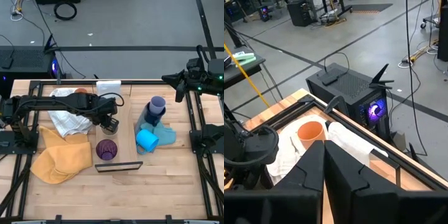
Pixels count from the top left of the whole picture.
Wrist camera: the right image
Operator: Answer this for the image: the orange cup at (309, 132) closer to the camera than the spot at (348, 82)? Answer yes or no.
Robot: yes
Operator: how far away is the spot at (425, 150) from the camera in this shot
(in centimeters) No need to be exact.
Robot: 162 centimeters
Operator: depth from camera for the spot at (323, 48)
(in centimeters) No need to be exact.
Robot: 373 centimeters
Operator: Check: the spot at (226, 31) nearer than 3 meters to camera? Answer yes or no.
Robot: yes
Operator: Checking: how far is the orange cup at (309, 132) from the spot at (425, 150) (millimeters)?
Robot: 1280 millimeters
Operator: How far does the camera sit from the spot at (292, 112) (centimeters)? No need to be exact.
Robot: 85 centimeters
